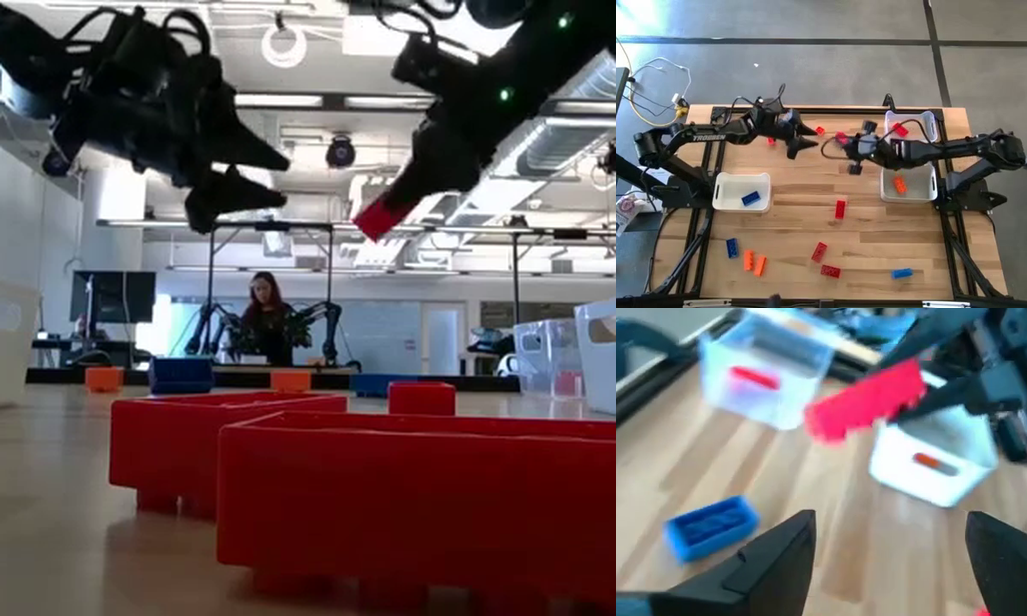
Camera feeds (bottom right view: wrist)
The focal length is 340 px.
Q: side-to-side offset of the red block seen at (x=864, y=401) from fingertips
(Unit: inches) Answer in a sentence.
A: For the fingers to line up with the red block seen at (x=864, y=401), the hand should shift 0.5 inches left.
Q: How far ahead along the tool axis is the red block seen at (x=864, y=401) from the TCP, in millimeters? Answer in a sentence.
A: To be level with the red block seen at (x=864, y=401), the gripper must still advance 108 millimeters.
